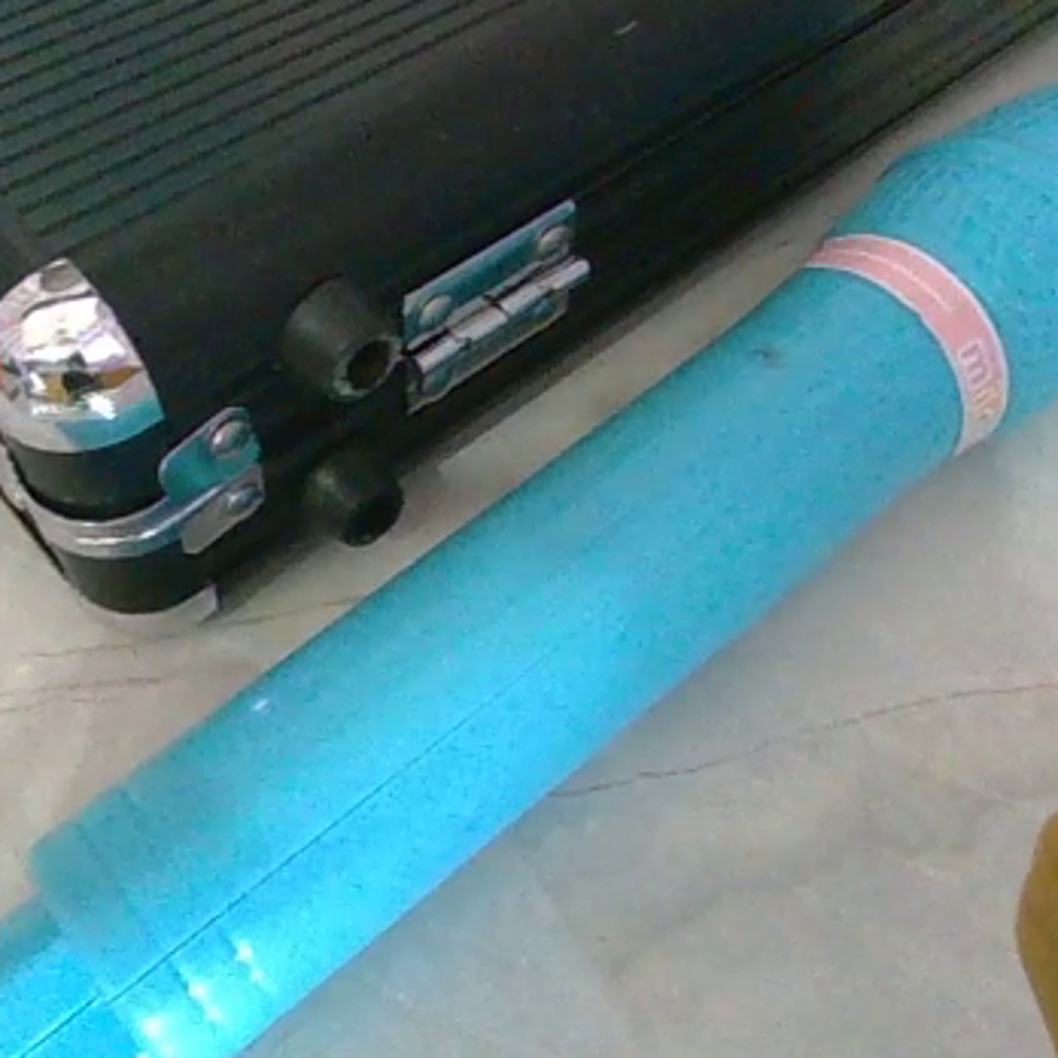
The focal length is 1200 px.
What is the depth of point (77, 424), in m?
0.132
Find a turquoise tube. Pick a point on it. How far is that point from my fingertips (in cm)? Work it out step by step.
Where the fingertips would meet: at (427, 889), depth ≈ 9.3 cm
Turquoise tube: at (664, 527), depth ≈ 14.2 cm
Ahead = object depth - fingertip depth = 14.2 - 9.3 = 4.9 cm
Right of the fingertips ≈ 2.9 cm
Down from the fingertips ≈ -2.5 cm
Distance = √(ahead² + right² + down²) = √(4.9² + 2.9² + (-2.5)²) = 6.2 cm
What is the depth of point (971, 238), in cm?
17.0
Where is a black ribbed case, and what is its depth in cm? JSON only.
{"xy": [363, 7], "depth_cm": 16.5}
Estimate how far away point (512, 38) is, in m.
0.162
